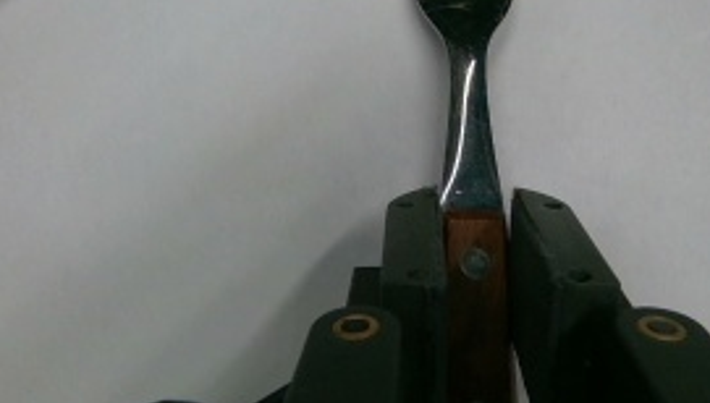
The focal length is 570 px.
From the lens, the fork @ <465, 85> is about 11.9 centimeters away.
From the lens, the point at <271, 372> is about 11.2 centimeters away.
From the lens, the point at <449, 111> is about 12.1 centimeters away.
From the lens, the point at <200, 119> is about 13.2 centimeters away.
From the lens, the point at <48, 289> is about 12.2 centimeters away.
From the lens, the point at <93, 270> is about 12.3 centimeters away.
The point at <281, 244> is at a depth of 12.1 centimeters.
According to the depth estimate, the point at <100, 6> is 14.4 centimeters from the camera.
